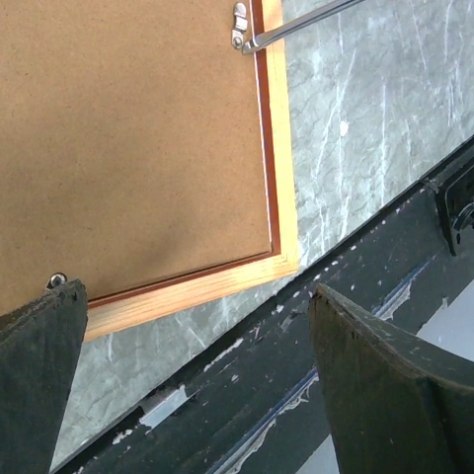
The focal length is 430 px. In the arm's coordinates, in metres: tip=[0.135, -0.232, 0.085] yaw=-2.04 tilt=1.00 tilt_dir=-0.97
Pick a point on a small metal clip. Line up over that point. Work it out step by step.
Small metal clip: pixel (241, 30)
Spot straight below the gripper: (120, 269)
Error right in the picture ≈ 0.064 m
Error up in the picture ≈ 0.124 m
Picture right, in the arm's axes = (cos(yaw), sin(yaw)) = (cos(-2.04), sin(-2.04)) = (-0.452, -0.892)
Picture up, in the arm's axes = (-sin(yaw), cos(yaw)) = (0.892, -0.452)
Move = error right × picture right + error up × picture up = 0.064 × (-0.452, -0.892) + 0.124 × (0.892, -0.452) = (0.082, -0.113) m
Target = tip + move = (0.135, -0.232) + (0.082, -0.113) = (0.217, -0.345) m
Distance to move = √(0.082² + (-0.113)²) = 0.140 m
Already lined up (within 0.02 m)? 0.140 ≥ 0.02, so no
